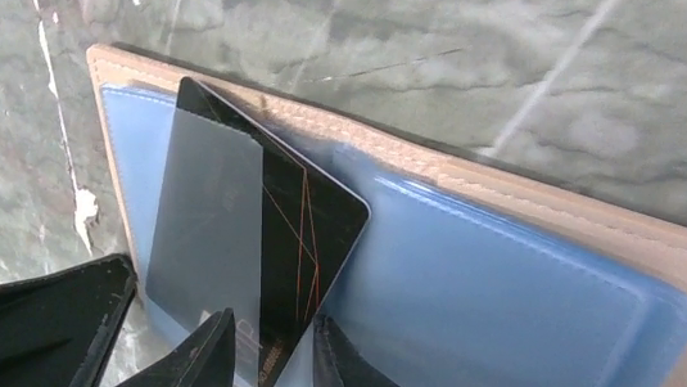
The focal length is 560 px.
Operator: The black card located at x=220, y=268 lands on which side, left or right, if the image is flipped side-to-side?
Robot: Right.
Operator: From the viewpoint of someone looking back toward the camera, is the black card located at x=220, y=268 on their right or left?
Robot: Right.
